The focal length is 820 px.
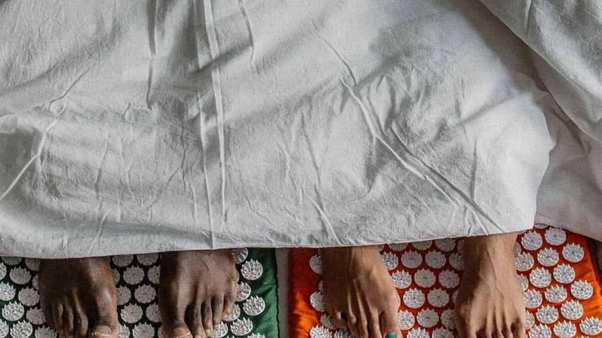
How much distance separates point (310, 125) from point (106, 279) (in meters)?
0.39

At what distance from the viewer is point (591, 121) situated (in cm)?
122

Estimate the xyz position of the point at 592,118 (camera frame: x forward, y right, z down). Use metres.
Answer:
(1.22, 0.43, -0.07)

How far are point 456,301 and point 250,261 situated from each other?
1.07 feet

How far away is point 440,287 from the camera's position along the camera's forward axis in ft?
4.22

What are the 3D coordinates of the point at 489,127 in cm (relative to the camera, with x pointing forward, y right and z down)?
(120, 27, -6)

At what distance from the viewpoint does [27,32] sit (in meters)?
1.15

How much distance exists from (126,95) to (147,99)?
3cm

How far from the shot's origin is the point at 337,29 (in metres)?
1.22

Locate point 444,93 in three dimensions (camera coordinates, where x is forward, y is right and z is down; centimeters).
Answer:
(120, 21, -11)

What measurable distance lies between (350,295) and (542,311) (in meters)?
0.30

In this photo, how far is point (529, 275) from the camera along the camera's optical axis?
1299 mm

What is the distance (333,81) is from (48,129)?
1.38 ft

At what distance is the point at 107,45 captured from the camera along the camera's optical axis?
1167 mm

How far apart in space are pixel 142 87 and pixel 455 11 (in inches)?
18.9

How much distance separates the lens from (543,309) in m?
1.27

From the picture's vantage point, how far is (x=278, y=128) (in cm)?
120

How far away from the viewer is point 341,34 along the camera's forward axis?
1.22 m
